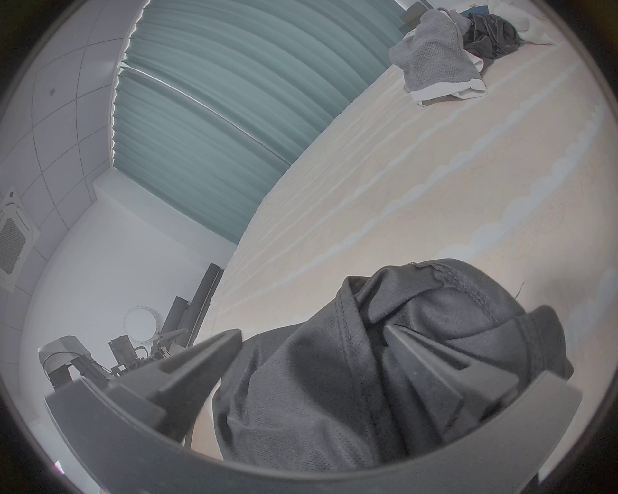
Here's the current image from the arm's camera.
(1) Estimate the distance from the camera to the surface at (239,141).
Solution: Somewhere near 1.38 m.
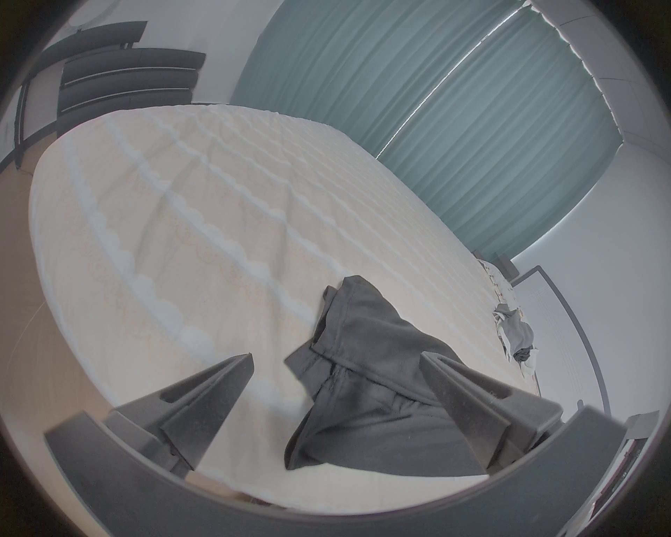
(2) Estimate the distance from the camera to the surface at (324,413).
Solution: Somewhere near 0.11 m.
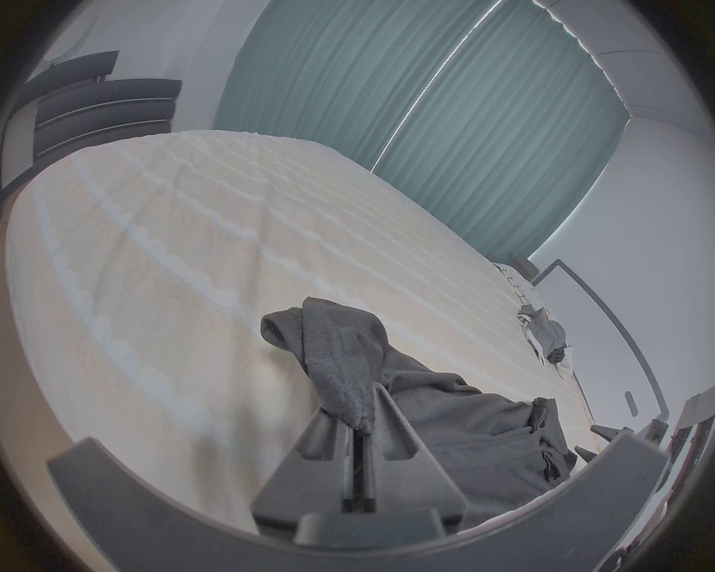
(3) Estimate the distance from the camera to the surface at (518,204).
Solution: Somewhere near 1.28 m.
